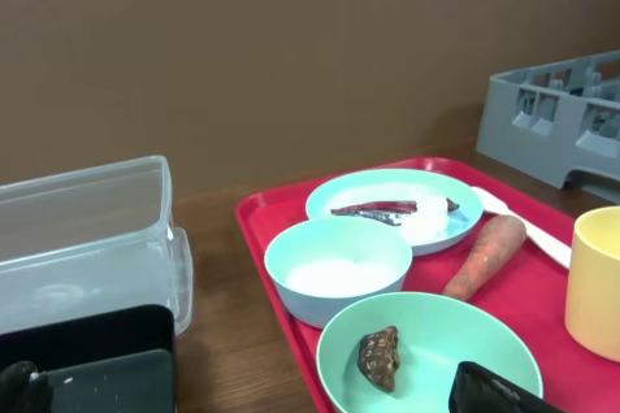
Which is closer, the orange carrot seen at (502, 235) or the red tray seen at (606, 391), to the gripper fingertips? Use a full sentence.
Of the orange carrot seen at (502, 235) and the red tray seen at (606, 391), the one the claw is nearest to is the red tray.
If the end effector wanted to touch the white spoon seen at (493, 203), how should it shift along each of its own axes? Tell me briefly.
It's 260 millimetres right, 94 millimetres down and 348 millimetres forward.
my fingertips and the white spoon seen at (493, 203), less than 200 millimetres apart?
no
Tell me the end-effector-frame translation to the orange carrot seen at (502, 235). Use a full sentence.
The gripper should go 218 millimetres right, 88 millimetres down and 256 millimetres forward.
